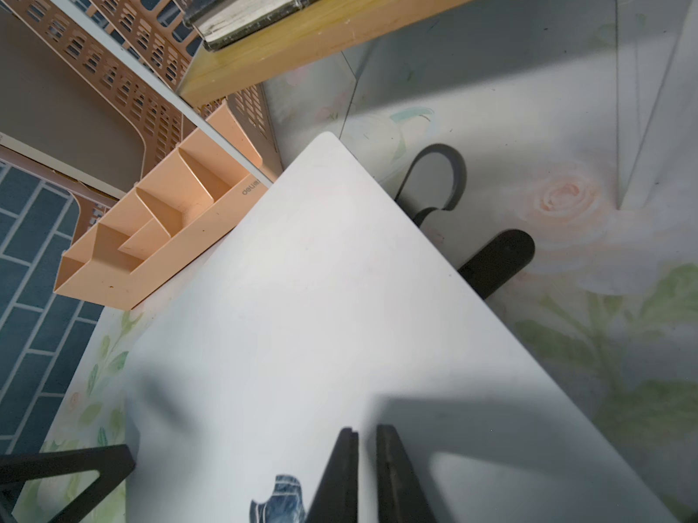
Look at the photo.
Input: Would the hand remain short of the peach file organizer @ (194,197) following a 90 centimetres forward move along its axis? Yes or no?
Output: no
Input: Looking at the image, how far left or right of the fingertips is the peach file organizer? Use centimeters. Use a full sentence.
Output: The left/right gap between the gripper fingers and the peach file organizer measures 23.9 centimetres left.
